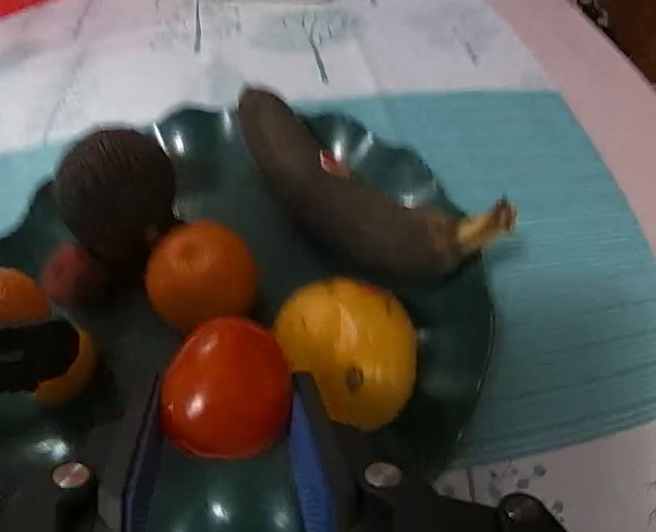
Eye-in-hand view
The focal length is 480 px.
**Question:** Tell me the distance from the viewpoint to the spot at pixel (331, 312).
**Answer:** Roughly 0.148 m.

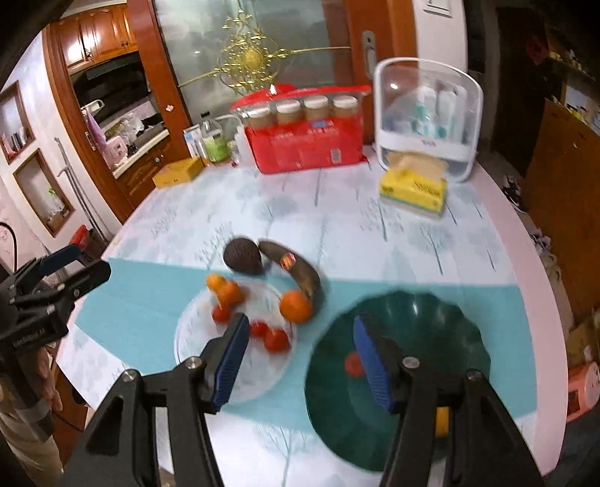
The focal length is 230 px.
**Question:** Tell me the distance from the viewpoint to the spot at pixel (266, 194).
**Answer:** Roughly 0.546 m.

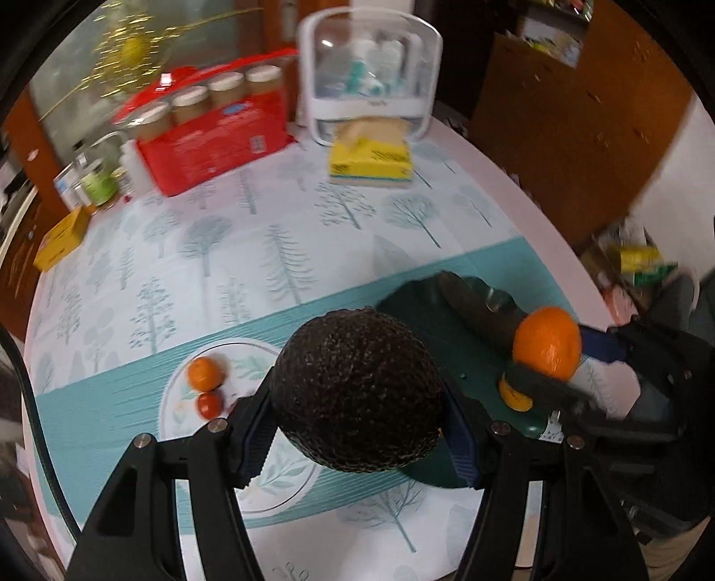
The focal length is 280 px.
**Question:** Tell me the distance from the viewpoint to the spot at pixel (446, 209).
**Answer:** Roughly 0.415 m.

